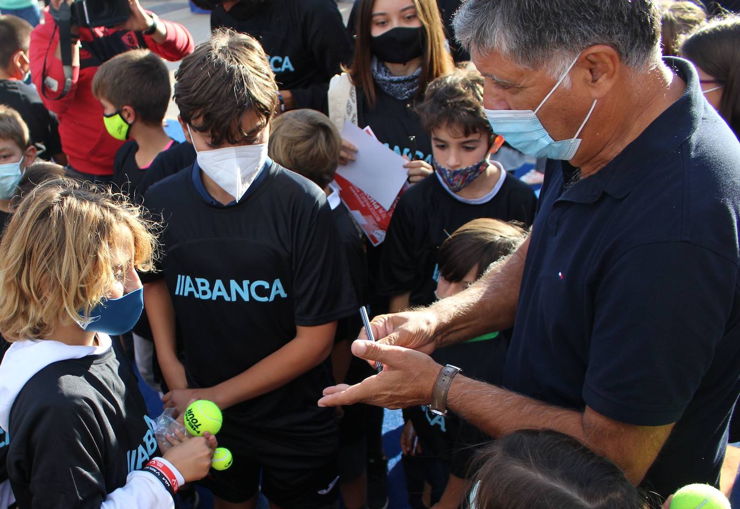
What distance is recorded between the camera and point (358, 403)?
9.46 ft

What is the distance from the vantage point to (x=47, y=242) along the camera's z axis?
1.75 meters

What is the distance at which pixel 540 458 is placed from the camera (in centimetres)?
131

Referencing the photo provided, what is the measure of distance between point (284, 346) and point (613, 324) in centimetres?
134

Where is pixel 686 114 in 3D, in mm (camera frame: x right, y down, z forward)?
(719, -319, 1407)

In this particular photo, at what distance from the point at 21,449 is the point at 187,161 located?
5.99 ft

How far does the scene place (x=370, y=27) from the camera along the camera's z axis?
3.38 meters

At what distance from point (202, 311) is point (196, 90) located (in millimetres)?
822

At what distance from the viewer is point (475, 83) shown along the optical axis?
3.03 metres

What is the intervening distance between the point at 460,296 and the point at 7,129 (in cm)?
279

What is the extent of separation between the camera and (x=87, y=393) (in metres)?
1.71

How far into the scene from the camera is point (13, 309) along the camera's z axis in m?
1.75

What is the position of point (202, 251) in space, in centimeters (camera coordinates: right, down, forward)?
(-62, -1, 229)

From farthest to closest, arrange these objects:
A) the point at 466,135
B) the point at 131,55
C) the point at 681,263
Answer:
the point at 131,55
the point at 466,135
the point at 681,263

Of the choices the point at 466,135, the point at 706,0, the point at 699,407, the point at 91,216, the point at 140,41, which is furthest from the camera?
the point at 706,0

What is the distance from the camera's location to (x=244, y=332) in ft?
7.75

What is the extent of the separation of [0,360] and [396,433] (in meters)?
2.24

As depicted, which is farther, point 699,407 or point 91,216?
point 91,216

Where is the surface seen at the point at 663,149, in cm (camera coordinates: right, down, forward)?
(65, -23, 138)

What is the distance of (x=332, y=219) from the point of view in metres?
2.35

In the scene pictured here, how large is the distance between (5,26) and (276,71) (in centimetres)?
253

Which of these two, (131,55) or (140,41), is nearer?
(131,55)

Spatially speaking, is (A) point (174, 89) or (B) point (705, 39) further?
(B) point (705, 39)
